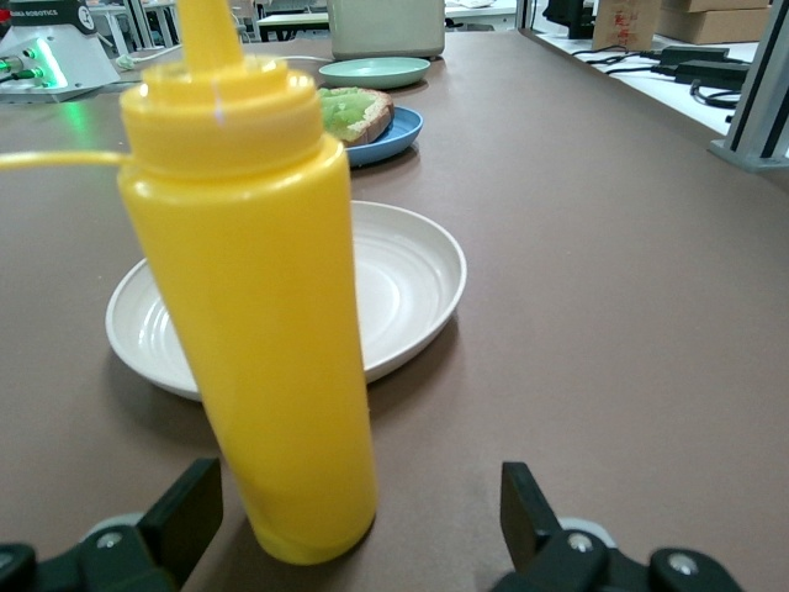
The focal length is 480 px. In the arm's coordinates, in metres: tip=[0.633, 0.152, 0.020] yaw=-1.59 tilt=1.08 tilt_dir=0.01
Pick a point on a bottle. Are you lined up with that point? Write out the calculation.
Bottle: pixel (258, 321)
Where the gripper would land, going straight down: (366, 471)
Gap right in the image ≈ -0.016 m
Gap up in the image ≈ -0.018 m, after correcting for the viewing angle (in raw pixels, the point is above the landing spot)
Image right, in the arm's axes = (cos(yaw), sin(yaw)) = (cos(-1.59), sin(-1.59)) = (-0.019, -1.000)
Image up, in the arm's axes = (-sin(yaw), cos(yaw)) = (1.000, -0.019)
Move = gap right × image right + gap up × image up = -0.016 × (-0.019, -1.000) + (-0.018) × (1.000, -0.019) = (-0.018, 0.016) m
New position = tip + move = (0.633, 0.152) + (-0.018, 0.016) = (0.615, 0.168) m
Distance to move = √((-0.018)² + 0.016²) = 0.024 m
Lined up (within 0.02 m)? 0.024 ≥ 0.02, so no
